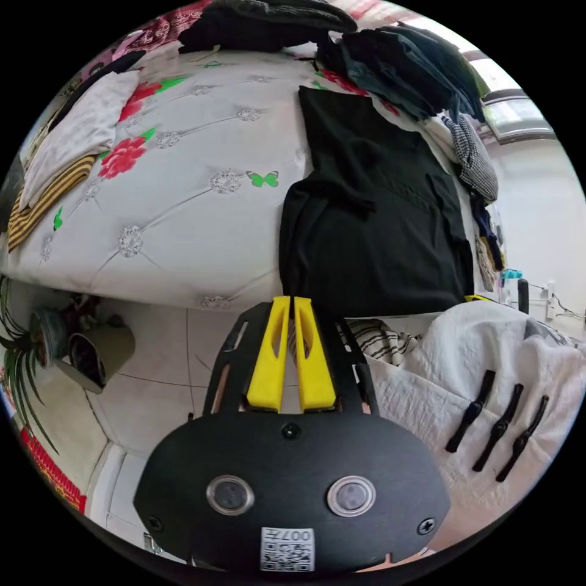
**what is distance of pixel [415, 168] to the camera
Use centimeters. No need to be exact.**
34 cm

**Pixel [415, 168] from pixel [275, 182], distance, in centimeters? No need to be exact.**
45 cm

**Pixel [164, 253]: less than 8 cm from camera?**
No

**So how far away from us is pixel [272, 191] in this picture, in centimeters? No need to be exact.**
23 cm

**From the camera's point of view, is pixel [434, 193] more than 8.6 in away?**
Yes

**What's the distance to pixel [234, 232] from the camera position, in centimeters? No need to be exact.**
22 cm

